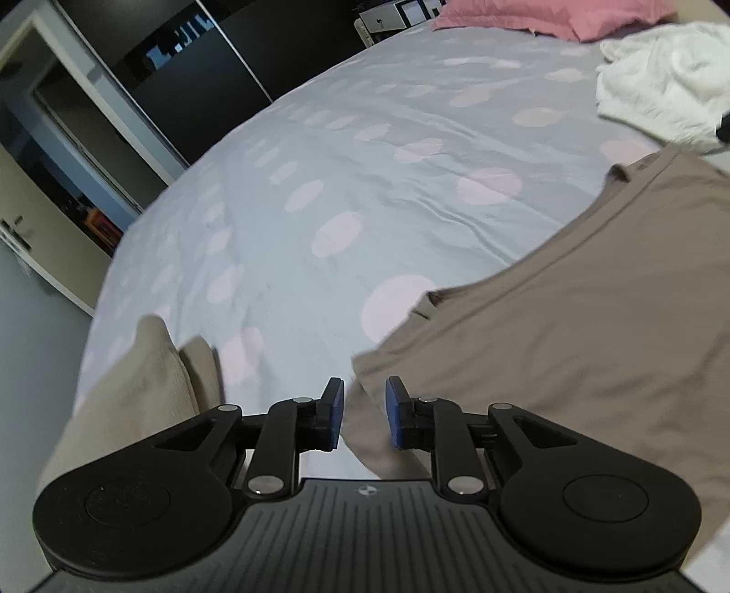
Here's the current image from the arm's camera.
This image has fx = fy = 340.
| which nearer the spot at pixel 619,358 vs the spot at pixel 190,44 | the spot at pixel 619,358 |
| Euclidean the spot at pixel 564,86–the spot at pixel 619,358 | 0.48 m |
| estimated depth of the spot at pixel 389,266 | 0.33 m |
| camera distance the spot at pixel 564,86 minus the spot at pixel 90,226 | -2.24 m |
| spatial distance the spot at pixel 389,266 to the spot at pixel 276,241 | 0.20 m |
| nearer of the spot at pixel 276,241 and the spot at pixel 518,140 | the spot at pixel 518,140 |
